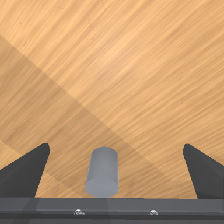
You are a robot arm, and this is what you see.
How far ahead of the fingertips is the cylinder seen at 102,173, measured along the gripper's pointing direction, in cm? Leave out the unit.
2.2
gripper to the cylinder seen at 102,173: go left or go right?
left
